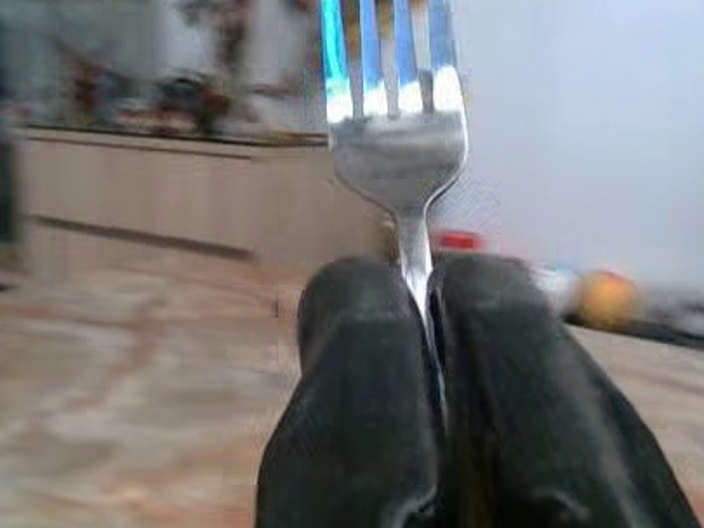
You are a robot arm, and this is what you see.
How far is the spot at (148, 358) from where the picture was taken?
1) 23.4 centimeters
2) 38.9 centimeters
3) 64.6 centimeters

3

Depth difference? the spot at (23, 454) vs. the fork located at (400, 158).
1) 72.1 centimeters
2) 34.2 centimeters

2

Which has the larger distance to the camera, the spot at (212, 440) or the spot at (385, 193)?
1) the spot at (212, 440)
2) the spot at (385, 193)

1

Need depth of the spot at (404, 99) from the camera.
1) 16.5 centimeters
2) 11.8 centimeters

2

In this photo, does the spot at (451, 124) lie less than 5.3 centimeters from the point the shot was taken from?
1) Yes
2) No

2

I'd like the distance from the camera to the spot at (86, 521).
1) 38.3 centimeters
2) 141.3 centimeters
3) 73.5 centimeters

1

